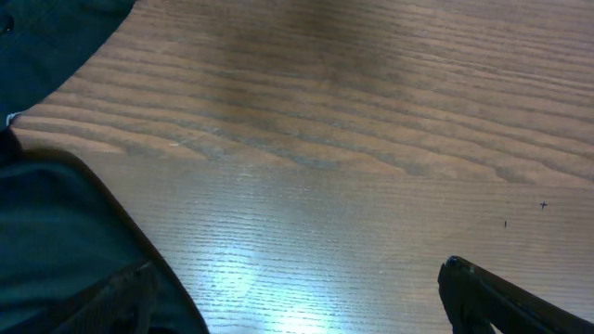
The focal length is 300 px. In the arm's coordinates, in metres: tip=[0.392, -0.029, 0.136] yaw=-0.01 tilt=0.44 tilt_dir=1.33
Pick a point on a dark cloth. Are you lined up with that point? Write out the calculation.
Dark cloth: at (54, 31)
Spot straight below the gripper: (278, 204)
Error right in the image ≈ -0.158 m
Error up in the image ≈ 0.123 m
Image right, in the arm's axes = (cos(yaw), sin(yaw)) = (cos(-0.01), sin(-0.01)) = (1.000, -0.010)
Image up, in the arm's axes = (-sin(yaw), cos(yaw)) = (0.010, 1.000)
Move = error right × image right + error up × image up = -0.158 × (1.000, -0.010) + 0.123 × (0.010, 1.000) = (-0.157, 0.125) m
New position = tip + move = (0.392, -0.029) + (-0.157, 0.125) = (0.235, 0.096) m
Distance to move = √((-0.157)² + 0.125²) = 0.201 m
Lined up (within 0.02 m)? 0.201 ≥ 0.02, so no
